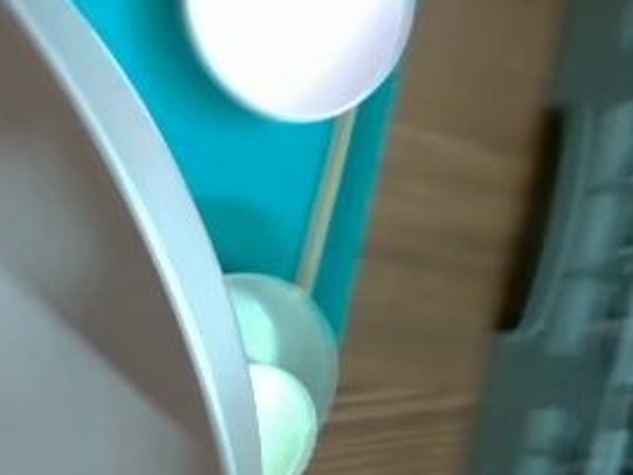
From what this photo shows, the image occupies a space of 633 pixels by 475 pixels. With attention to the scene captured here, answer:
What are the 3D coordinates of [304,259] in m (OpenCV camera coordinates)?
(-0.008, 0.013, 0.443)

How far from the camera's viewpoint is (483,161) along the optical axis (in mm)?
504

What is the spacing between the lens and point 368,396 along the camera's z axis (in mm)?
489

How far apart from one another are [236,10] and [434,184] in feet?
0.59

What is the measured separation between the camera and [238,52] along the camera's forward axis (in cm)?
36.4

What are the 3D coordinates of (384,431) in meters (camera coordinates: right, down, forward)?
(0.043, 0.127, 0.500)

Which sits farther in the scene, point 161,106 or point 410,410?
point 410,410

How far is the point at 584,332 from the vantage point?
0.47 m

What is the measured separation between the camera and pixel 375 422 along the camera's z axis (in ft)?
1.62

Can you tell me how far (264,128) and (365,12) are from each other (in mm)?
80

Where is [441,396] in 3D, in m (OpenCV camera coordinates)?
(0.082, 0.107, 0.520)

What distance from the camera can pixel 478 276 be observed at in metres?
0.52

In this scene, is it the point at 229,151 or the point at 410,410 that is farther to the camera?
the point at 410,410

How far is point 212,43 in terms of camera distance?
35.1cm

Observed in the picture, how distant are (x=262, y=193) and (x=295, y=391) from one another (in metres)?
0.12

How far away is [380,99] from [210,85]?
0.10 metres

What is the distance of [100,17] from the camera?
14.22 inches

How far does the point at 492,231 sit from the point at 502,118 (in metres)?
0.07

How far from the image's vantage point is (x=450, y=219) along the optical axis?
19.63 inches

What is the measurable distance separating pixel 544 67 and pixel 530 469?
0.848ft
